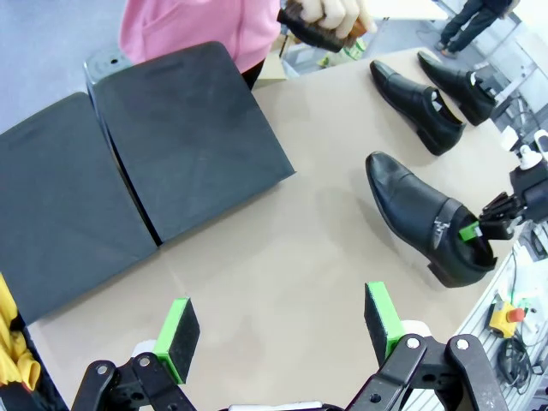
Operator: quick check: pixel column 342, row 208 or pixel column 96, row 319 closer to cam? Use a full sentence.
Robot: Of pixel column 342, row 208 and pixel column 96, row 319, the one in front from the camera's view is pixel column 96, row 319.
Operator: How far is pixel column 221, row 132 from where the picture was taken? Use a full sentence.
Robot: From the viewpoint of this photo, pixel column 221, row 132 is 423 millimeters away.
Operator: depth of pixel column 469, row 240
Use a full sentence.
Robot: Judging by eye, pixel column 469, row 240 is 413 millimeters from the camera.
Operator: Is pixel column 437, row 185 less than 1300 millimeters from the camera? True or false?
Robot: True.
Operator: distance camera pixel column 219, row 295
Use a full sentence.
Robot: The camera is separated from pixel column 219, row 295 by 421 millimeters.
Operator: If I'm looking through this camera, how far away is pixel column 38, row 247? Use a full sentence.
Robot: Pixel column 38, row 247 sits 306 millimeters from the camera.
